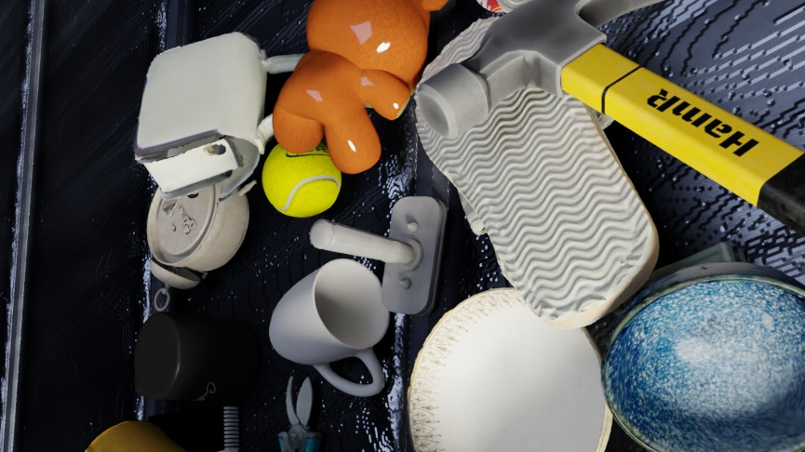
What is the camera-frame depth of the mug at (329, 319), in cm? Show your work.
Edge pixels: (350, 259), (350, 395)
True size across the view ≈ 10.8 cm
Size in pixels = 395 - 259 = 136 px
Focal length ≈ 850 px
Distance = focal length × true size / size in pixels = 850 × 10.8 / 136 = 67.5 cm
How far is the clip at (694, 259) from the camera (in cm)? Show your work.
Edge pixels: (639, 291), (744, 257)
True size across the view ≈ 6.3 cm
Size in pixels = √((744 - 639)² + (291 - 257)²) = 110 px
Distance = focal length × true size / size in pixels = 850 × 6.3 / 110 = 48.7 cm
